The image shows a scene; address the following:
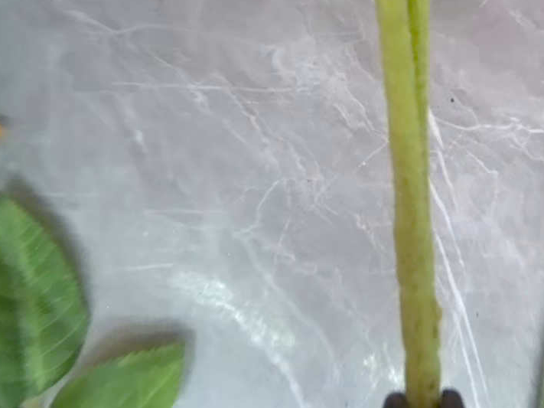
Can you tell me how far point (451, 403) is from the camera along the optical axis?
8.8 centimetres

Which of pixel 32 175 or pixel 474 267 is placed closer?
pixel 474 267

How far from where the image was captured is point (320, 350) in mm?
195

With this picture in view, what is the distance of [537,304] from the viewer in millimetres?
179

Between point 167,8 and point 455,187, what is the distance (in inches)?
4.64

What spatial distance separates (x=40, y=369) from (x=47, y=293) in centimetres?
2.3

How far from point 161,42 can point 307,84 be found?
52mm

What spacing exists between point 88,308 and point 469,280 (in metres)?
0.131

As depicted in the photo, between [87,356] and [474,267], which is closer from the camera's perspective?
[474,267]

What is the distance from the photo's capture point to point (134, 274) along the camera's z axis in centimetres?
20.2

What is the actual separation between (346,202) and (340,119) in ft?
0.092

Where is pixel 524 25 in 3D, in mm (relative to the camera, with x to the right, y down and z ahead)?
(92, -61, 169)

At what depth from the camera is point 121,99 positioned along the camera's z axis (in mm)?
197

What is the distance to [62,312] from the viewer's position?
7.99 inches

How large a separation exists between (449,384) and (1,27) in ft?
0.635

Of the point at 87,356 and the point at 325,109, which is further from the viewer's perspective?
the point at 87,356

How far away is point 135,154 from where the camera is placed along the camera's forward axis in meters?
0.198

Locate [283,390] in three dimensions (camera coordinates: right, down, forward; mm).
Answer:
(7, 60, 198)

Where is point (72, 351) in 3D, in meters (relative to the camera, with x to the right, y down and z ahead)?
(-0.061, 0.044, 0.206)

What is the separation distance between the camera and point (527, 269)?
178 mm

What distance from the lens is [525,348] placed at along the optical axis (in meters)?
0.182
